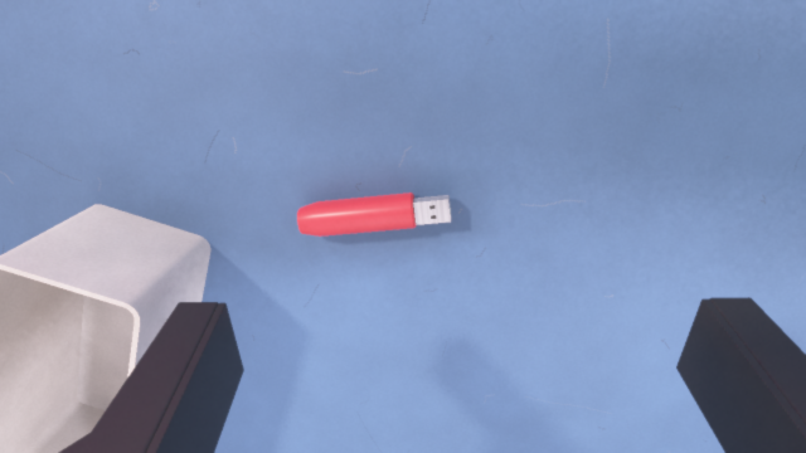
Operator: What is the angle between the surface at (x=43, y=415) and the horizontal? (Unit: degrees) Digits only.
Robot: 90
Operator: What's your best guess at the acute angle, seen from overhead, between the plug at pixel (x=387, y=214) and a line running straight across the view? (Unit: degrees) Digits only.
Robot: 7
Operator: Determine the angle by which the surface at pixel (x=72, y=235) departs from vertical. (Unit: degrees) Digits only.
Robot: 0
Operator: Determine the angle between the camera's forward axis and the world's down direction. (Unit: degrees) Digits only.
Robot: 23
